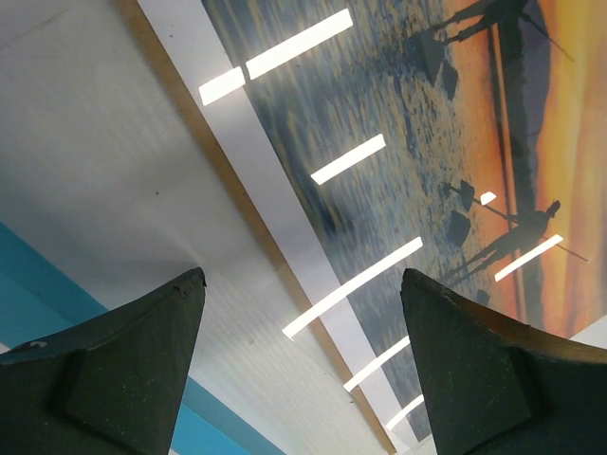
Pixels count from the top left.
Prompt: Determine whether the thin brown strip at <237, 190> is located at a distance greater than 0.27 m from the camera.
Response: No.

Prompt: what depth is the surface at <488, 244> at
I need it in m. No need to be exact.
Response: Roughly 0.19 m from the viewpoint.

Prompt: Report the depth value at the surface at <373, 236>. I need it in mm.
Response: 166 mm from the camera.

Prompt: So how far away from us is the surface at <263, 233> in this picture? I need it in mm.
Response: The camera is 148 mm from the surface at <263, 233>.

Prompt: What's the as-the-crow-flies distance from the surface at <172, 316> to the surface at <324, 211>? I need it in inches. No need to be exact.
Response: Straight line: 3 in.

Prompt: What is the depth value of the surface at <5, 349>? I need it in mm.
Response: That's 120 mm.

